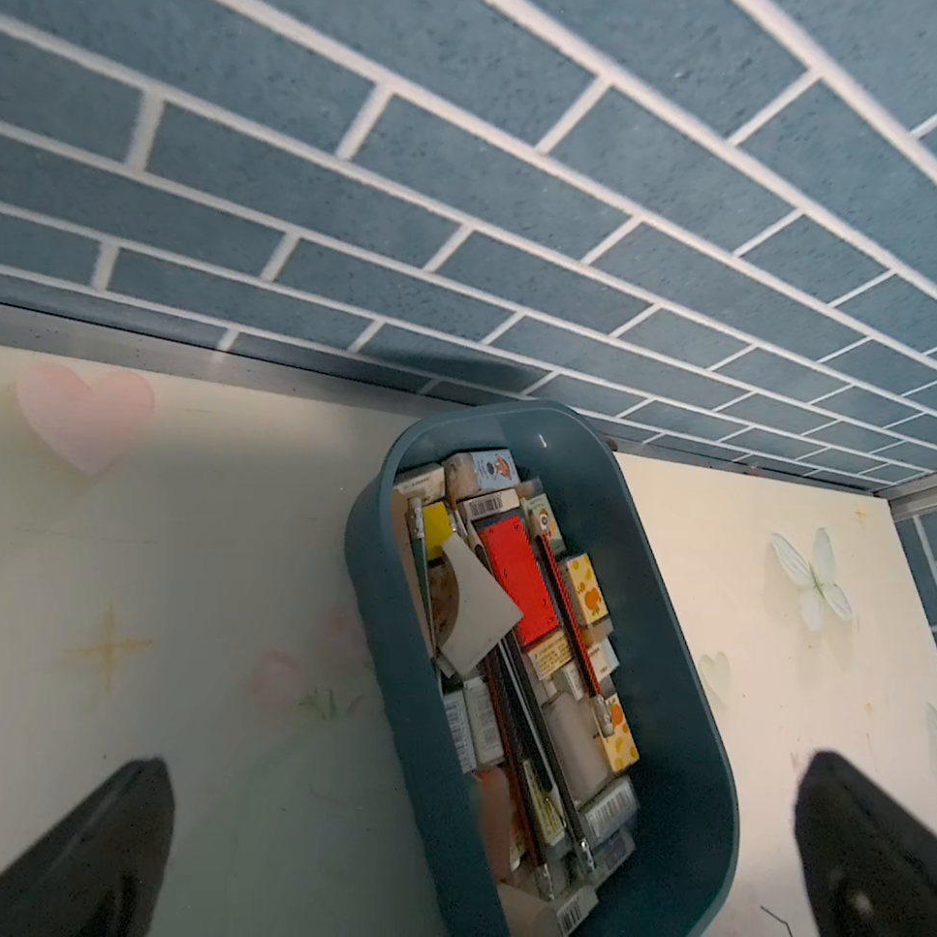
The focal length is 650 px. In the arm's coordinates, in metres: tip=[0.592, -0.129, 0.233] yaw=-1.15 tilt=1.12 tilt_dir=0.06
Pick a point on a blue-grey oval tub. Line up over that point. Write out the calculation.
Blue-grey oval tub: at (678, 732)
Going straight down, the gripper lands at: (139, 791)
Offset right in the picture: about 0.262 m
Offset up in the picture: about 0.029 m
Picture right, in the arm's axes = (cos(yaw), sin(yaw)) = (cos(-1.15), sin(-1.15)) = (0.408, -0.913)
Picture up, in the arm's axes = (-sin(yaw), cos(yaw)) = (0.913, 0.408)
Move = offset right * picture right + offset up * picture up = 0.262 * (0.408, -0.913) + 0.029 * (0.913, 0.408) = (0.133, -0.227) m
New position = tip + move = (0.592, -0.129) + (0.133, -0.227) = (0.725, -0.356) m
Distance to move = sqrt(0.133^2 + (-0.227)^2) = 0.263 m
Lined up before moving (within 0.02 m)? 0.263 >= 0.02, so no
